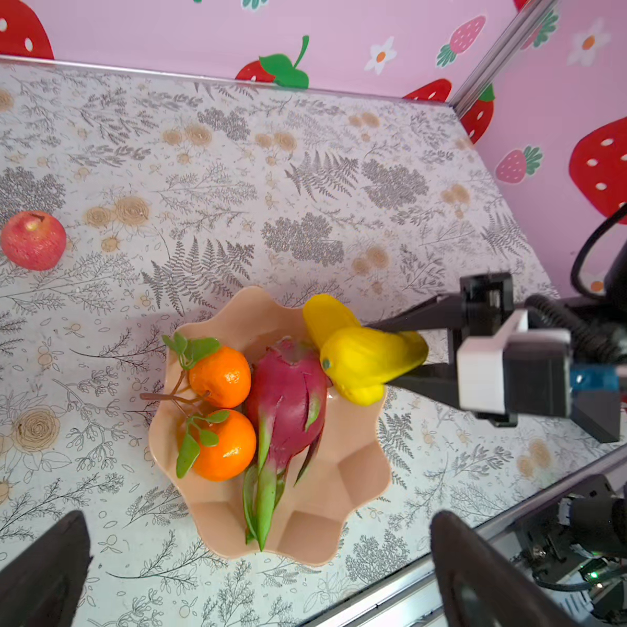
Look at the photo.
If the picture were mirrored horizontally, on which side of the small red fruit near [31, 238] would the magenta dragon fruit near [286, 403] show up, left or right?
Left
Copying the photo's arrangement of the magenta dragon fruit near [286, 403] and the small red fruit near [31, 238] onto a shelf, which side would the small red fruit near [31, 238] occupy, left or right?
Left
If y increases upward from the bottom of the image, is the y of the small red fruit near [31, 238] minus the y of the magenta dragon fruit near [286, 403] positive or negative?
Positive
